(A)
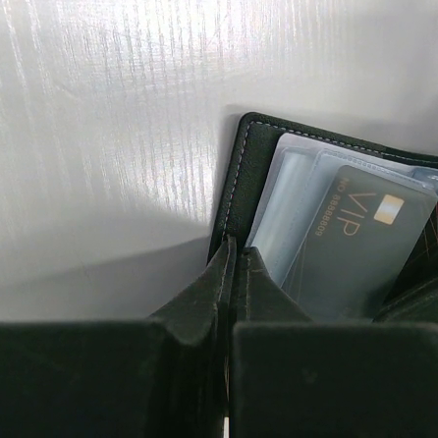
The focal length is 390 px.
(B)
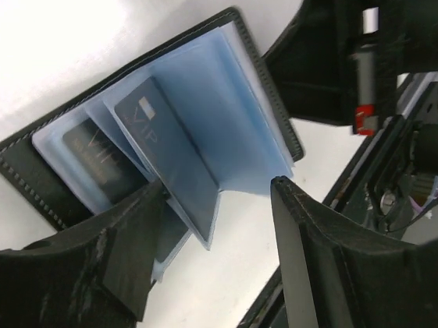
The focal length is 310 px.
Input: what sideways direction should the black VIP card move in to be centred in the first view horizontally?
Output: left
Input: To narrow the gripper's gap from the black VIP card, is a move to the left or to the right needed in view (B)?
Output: left
